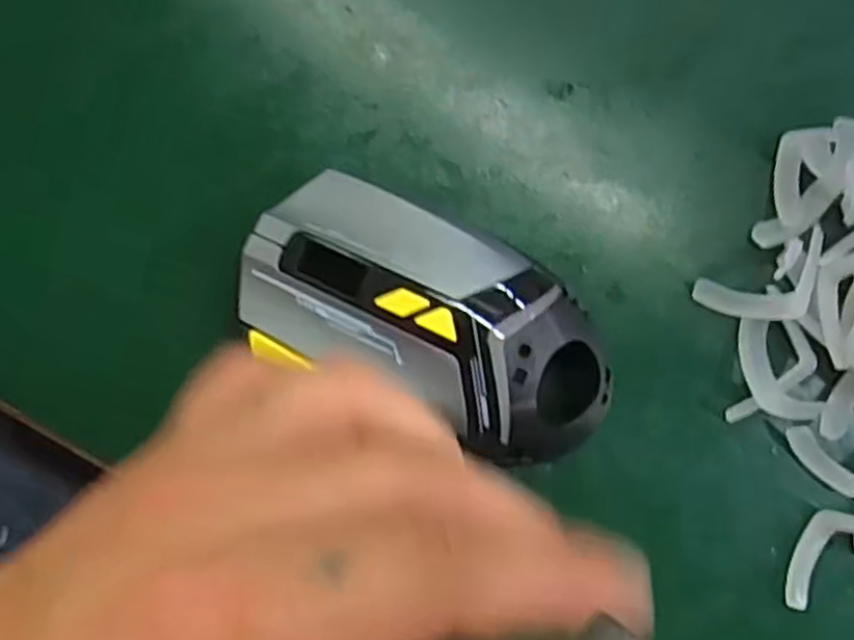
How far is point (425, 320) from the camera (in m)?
0.206
